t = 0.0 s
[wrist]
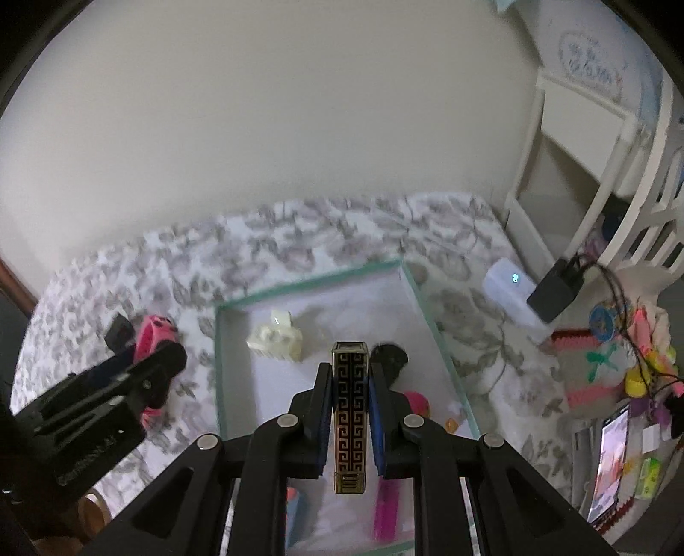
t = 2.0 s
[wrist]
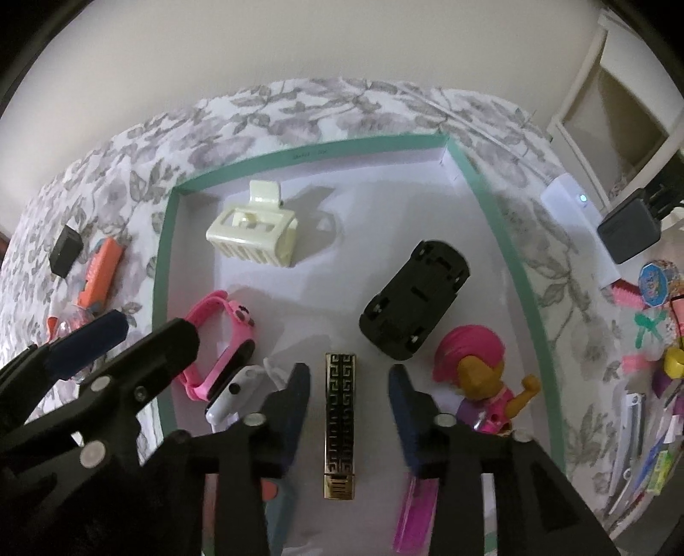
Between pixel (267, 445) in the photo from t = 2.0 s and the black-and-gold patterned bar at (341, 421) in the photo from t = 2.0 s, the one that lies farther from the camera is the black-and-gold patterned bar at (341, 421) in the photo from t = 2.0 s.
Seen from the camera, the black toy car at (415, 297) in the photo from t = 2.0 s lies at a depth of 5 inches.
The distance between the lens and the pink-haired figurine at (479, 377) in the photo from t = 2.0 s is 4 inches.
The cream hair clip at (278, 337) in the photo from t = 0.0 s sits 11 inches from the camera.
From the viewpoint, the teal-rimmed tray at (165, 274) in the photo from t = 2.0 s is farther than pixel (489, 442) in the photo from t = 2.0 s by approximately 3 inches.
